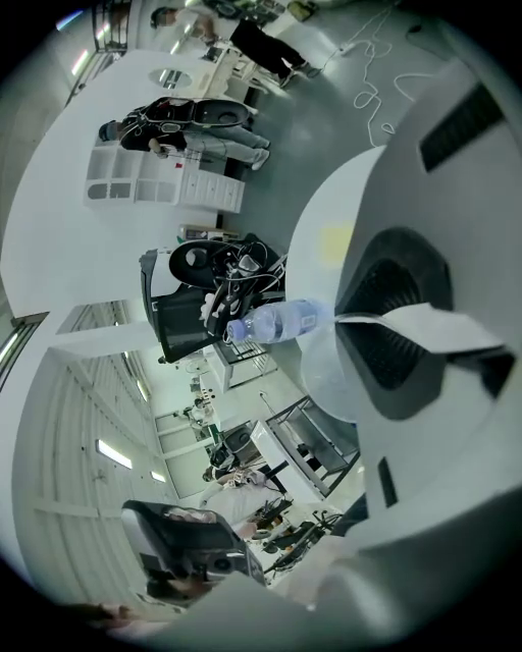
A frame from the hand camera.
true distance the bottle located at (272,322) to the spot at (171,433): 7.0 metres.
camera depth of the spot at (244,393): 2.8 metres.
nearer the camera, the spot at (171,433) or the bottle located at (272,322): The bottle located at (272,322).
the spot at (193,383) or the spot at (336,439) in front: The spot at (336,439).
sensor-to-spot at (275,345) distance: 1.5 metres.
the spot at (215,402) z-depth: 3.2 metres.
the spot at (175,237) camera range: 1.8 metres.
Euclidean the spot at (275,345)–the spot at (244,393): 1.8 metres.
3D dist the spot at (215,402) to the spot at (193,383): 2.1 metres.
